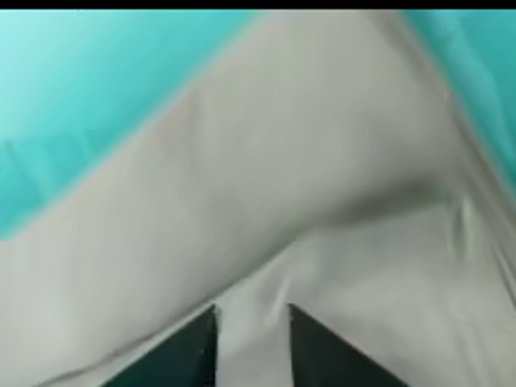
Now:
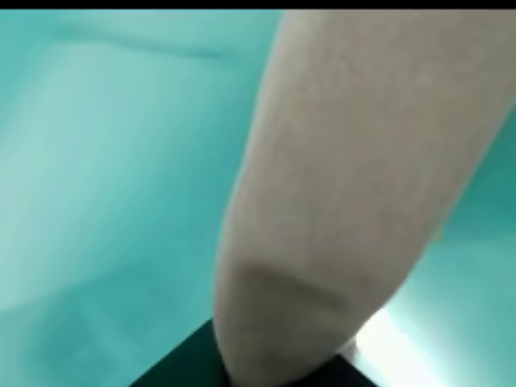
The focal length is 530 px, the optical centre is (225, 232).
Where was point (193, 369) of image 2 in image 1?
on the gripper
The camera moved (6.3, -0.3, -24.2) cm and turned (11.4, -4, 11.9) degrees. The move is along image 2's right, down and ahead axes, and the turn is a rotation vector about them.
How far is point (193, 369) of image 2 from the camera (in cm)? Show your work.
Same point in image 1: it moves with the camera, so can't triangulate
Estimated depth ≈ 11.8 cm
